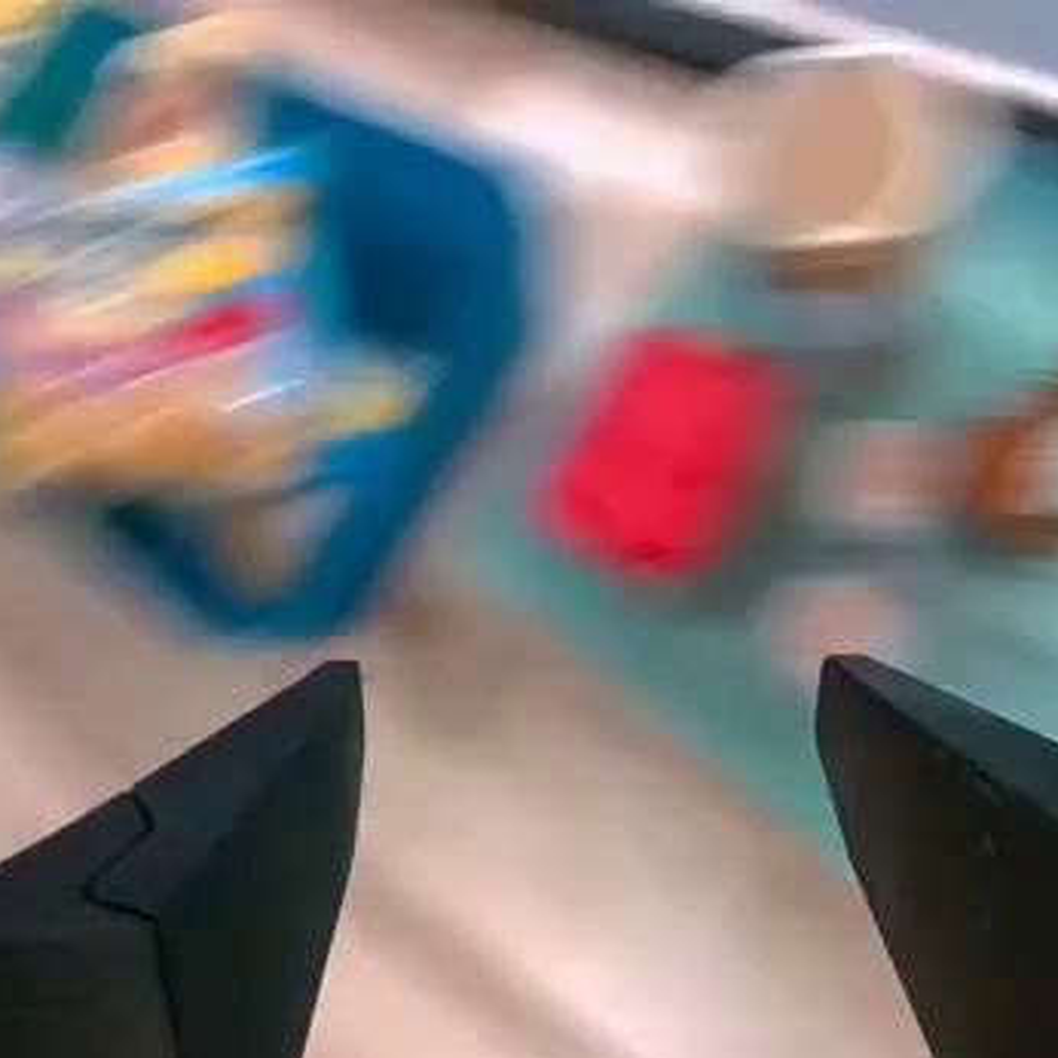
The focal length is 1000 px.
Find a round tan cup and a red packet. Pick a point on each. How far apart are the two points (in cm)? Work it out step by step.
Round tan cup: at (848, 154), depth ≈ 24.0 cm
Red packet: at (665, 444), depth ≈ 26.4 cm
Difference in the image plane ≈ 8.0 cm
Depth difference = 26.4 - 24.0 = 2.4 cm
Total distance = sqrt(difference in the image plane^2 + depth difference^2) = sqrt(8.0^2 + 2.4^2) = 8.4 cm
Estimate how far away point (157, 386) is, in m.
0.320
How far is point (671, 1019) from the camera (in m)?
0.306
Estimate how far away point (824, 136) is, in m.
0.244
